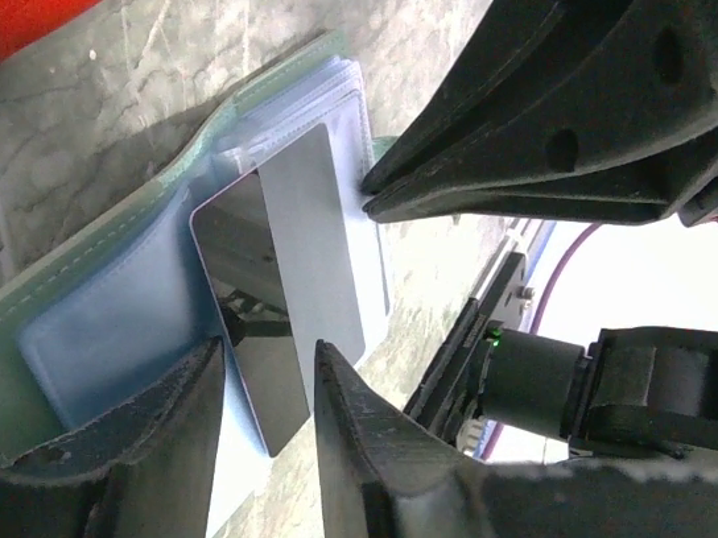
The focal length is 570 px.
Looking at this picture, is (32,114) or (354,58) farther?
(354,58)

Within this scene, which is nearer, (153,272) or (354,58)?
(153,272)

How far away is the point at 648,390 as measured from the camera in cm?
32.0

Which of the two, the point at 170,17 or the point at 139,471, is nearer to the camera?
the point at 139,471

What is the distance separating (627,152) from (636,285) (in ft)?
1.963

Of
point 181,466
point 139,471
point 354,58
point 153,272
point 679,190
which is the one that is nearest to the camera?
point 139,471

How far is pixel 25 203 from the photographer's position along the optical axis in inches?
4.15

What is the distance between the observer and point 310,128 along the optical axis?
0.152 metres

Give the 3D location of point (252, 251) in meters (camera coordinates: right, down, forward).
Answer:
(-0.027, -0.004, 0.139)

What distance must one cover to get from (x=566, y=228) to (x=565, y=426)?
303 millimetres

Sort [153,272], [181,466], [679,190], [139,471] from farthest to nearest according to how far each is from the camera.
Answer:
[679,190], [153,272], [181,466], [139,471]

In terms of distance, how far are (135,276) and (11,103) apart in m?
0.039

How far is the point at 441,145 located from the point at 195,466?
99mm

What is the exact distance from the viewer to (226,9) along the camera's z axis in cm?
14.5

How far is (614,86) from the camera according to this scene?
0.100 meters

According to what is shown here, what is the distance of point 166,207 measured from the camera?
117 millimetres

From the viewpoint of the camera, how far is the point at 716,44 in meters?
0.079

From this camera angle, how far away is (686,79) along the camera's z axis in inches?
3.35

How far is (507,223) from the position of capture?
16.97 inches

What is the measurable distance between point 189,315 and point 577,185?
0.321 feet

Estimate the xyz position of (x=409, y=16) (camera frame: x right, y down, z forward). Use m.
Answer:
(0.020, -0.102, 0.236)

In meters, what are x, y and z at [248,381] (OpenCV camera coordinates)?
(-0.029, 0.030, 0.148)

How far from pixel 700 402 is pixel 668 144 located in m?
0.260
